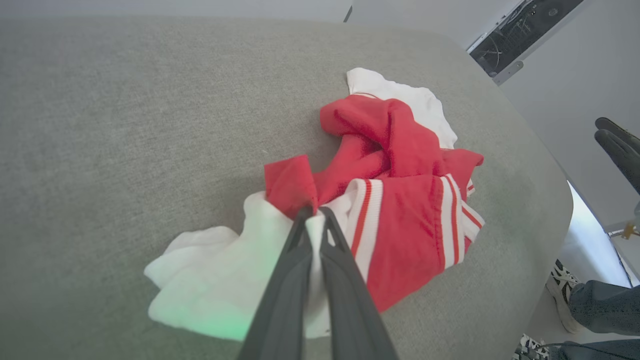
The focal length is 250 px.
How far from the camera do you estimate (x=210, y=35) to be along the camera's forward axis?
0.262 meters

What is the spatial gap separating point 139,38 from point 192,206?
186mm

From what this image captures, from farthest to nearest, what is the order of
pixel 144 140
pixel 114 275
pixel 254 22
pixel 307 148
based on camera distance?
pixel 254 22, pixel 307 148, pixel 144 140, pixel 114 275

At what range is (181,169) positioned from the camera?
17.7 cm

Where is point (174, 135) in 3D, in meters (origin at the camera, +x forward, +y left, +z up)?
(0.188, 0.112, 0.029)

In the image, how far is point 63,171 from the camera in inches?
6.02

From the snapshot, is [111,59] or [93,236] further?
[111,59]

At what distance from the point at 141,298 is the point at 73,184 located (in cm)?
8.8

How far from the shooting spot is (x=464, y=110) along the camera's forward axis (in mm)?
384

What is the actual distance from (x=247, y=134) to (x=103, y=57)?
14.3 centimetres

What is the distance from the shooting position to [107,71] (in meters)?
0.198

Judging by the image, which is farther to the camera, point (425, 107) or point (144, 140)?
point (425, 107)

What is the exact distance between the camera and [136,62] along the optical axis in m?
0.212

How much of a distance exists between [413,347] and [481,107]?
399 millimetres

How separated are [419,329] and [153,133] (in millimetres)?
259

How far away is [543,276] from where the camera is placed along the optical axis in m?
0.295

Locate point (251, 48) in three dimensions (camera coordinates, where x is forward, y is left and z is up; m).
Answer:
(0.274, 0.076, 0.140)

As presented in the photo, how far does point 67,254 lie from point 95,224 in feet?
0.067

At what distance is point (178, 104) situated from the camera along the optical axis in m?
0.203

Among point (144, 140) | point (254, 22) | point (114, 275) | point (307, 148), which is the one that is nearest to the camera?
point (114, 275)

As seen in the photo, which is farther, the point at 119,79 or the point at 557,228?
the point at 557,228

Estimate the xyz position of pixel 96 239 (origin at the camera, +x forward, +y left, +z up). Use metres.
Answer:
(0.141, 0.133, -0.040)

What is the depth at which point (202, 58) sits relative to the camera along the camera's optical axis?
24.1 cm
